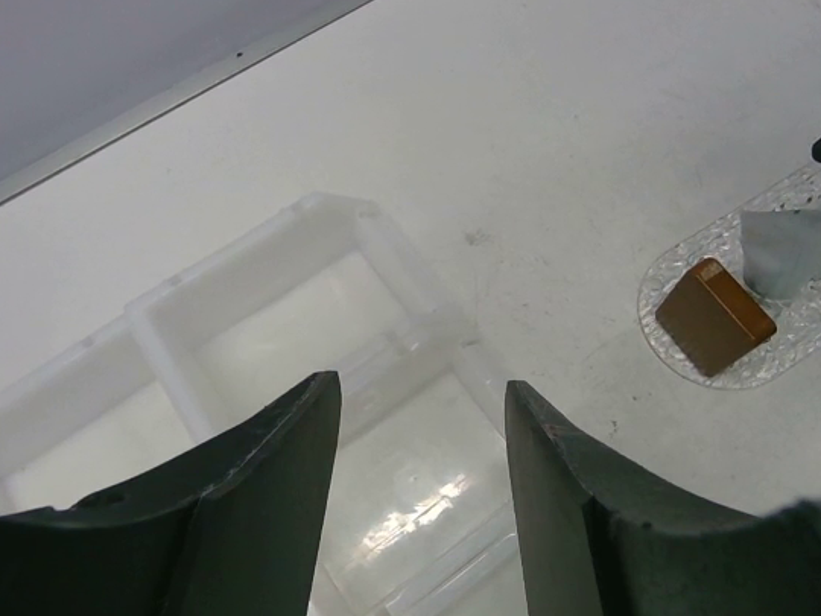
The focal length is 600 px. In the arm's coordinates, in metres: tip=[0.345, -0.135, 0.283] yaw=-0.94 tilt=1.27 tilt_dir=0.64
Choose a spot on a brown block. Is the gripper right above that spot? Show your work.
Brown block: at (715, 317)
Where the gripper would land: (452, 498)
Gap right in the image ~ 0.161 m
Gap up in the image ~ 0.100 m
Image right, in the arm's axes = (cos(yaw), sin(yaw)) = (cos(-0.94), sin(-0.94)) = (0.590, -0.808)
Image up, in the arm's axes = (-sin(yaw), cos(yaw)) = (0.808, 0.590)
Move = gap right * image right + gap up * image up = 0.161 * (0.590, -0.808) + 0.100 * (0.808, 0.590) = (0.176, -0.071) m
Target = tip + move = (0.345, -0.135) + (0.176, -0.071) = (0.521, -0.206) m
Length of the move = sqrt(0.176**2 + (-0.071)**2) = 0.190 m
Lined up (within 0.02 m)? 0.190 >= 0.02, so no
